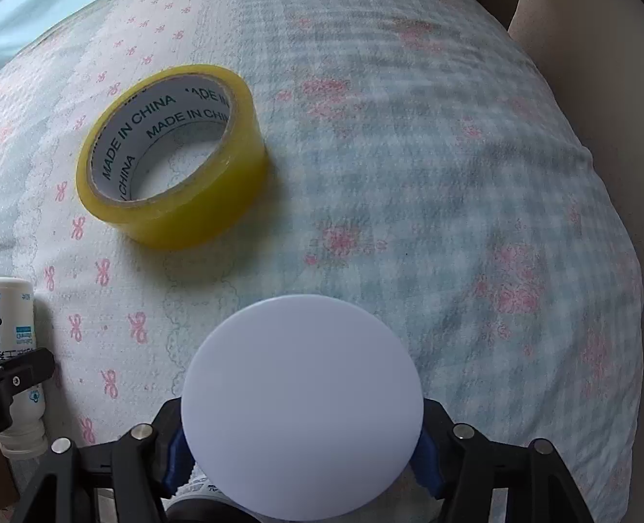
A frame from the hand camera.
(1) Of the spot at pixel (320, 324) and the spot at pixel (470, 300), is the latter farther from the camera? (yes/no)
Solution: yes
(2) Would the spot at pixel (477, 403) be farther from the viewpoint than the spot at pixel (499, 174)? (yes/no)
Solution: no
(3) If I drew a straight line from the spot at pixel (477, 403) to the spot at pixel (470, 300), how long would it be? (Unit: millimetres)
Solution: Somewhere around 52 mm.
